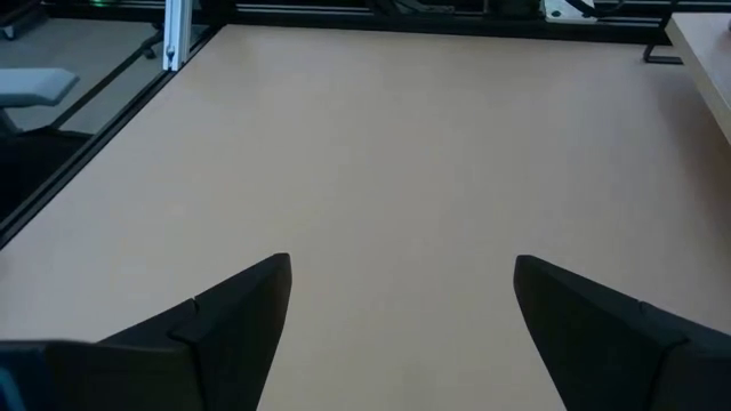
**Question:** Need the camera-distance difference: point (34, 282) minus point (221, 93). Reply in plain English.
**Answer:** -14.8 cm, approximately.

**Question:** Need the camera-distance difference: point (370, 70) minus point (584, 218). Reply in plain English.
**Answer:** 15.4 cm, approximately.

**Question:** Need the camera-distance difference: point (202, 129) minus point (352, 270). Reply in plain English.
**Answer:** 11.8 cm, approximately.

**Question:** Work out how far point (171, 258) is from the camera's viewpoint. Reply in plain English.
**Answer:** Looks like 26.2 cm.

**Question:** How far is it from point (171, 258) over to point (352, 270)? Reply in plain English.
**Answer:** Somewhere around 13.1 cm.

